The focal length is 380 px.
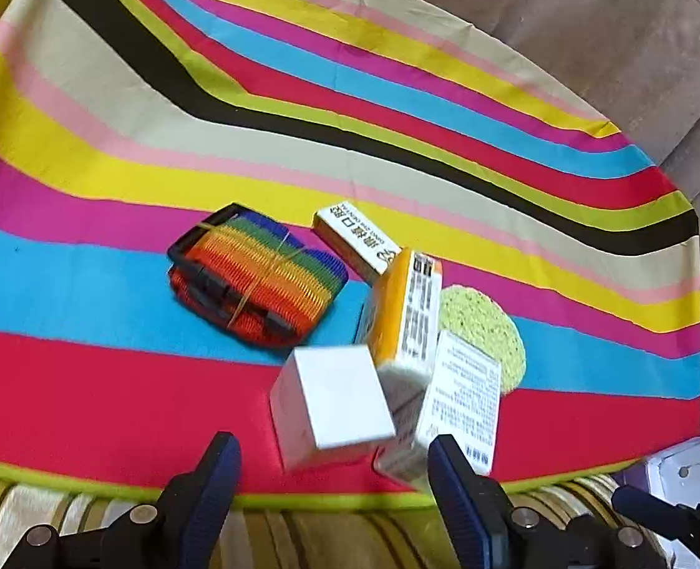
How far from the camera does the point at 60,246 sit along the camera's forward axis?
17.9 centimetres

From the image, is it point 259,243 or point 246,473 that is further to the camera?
point 259,243

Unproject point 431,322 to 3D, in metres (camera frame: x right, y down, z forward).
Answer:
(0.037, 0.017, 0.170)

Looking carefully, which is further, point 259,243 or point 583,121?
point 583,121

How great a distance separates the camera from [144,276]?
19.0cm

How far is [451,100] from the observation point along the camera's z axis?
1.753 ft

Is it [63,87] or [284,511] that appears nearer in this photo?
[284,511]

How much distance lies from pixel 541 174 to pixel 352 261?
45.5 cm

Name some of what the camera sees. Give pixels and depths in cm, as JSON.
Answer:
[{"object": "orange box", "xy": [405, 307], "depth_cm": 16.9}, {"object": "printed white box", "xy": [458, 400], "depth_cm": 16.0}, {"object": "striped cloth", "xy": [90, 382], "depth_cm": 14.3}, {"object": "plain white cube box", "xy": [334, 407], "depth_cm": 13.3}, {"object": "round green sponge", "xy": [486, 325], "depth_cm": 24.1}, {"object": "rainbow strap", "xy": [252, 276], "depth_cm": 17.4}]

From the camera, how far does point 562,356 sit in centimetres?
28.5

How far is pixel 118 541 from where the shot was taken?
0.172 feet

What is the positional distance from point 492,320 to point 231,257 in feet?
0.561

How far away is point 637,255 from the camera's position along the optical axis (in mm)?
487

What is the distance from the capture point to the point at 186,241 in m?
0.178

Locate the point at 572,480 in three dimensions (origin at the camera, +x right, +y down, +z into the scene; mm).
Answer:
(159, 130, 210)

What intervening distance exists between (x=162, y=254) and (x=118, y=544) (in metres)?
0.178

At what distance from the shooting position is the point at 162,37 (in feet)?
0.910

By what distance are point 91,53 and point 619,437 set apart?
1.767 feet
